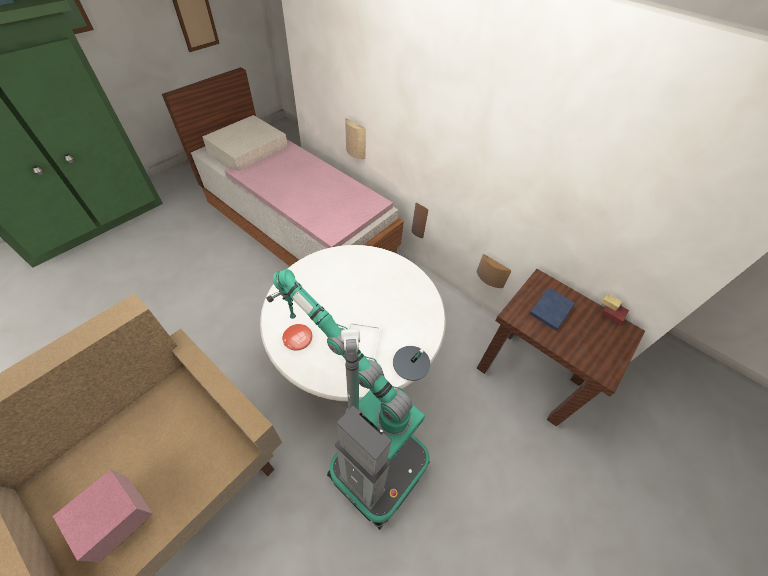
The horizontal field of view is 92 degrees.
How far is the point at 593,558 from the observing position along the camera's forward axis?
7.731 ft

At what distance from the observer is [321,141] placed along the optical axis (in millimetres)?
3697

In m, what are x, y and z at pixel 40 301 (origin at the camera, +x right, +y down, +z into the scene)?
(-3.032, 0.119, 3.303)

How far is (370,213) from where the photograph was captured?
10.379 feet

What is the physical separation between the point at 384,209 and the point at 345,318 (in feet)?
3.86

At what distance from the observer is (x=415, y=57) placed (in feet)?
8.17

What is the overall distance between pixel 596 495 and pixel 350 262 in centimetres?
236.6

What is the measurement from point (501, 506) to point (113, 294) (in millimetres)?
3637

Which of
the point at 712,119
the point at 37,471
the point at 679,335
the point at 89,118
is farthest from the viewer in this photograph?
the point at 679,335

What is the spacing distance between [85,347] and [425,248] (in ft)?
8.69

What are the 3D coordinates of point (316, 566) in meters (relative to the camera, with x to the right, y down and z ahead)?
(-0.408, 1.682, 2.260)

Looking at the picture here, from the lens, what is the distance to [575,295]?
2653 millimetres

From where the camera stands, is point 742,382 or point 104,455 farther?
point 742,382

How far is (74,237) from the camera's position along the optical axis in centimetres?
357.2

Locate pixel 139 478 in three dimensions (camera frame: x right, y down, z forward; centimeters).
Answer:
(-131.6, 102.5, 201.3)

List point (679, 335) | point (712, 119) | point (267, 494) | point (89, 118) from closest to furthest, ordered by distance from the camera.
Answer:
1. point (712, 119)
2. point (267, 494)
3. point (89, 118)
4. point (679, 335)

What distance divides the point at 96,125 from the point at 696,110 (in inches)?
166.25

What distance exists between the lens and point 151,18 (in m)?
3.66

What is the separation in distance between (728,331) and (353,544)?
11.044 feet

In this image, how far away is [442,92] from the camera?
2.51m

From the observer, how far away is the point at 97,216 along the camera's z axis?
11.897 ft

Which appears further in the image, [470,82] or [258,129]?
[258,129]
